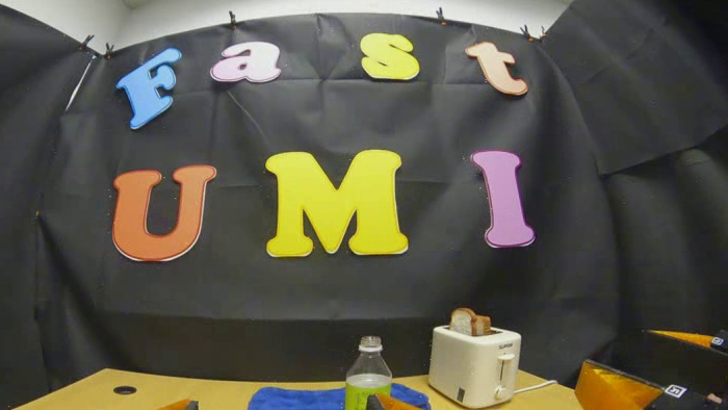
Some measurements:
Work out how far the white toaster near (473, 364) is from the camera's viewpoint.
Approximately 0.493 m.
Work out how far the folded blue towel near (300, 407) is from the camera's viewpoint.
Approximately 0.443 m.
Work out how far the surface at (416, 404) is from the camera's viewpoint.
Approximately 0.475 m.
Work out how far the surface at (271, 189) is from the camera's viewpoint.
Approximately 0.800 m.
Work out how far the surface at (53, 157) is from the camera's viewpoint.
Approximately 0.714 m.
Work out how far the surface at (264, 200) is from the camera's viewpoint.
Approximately 0.789 m.
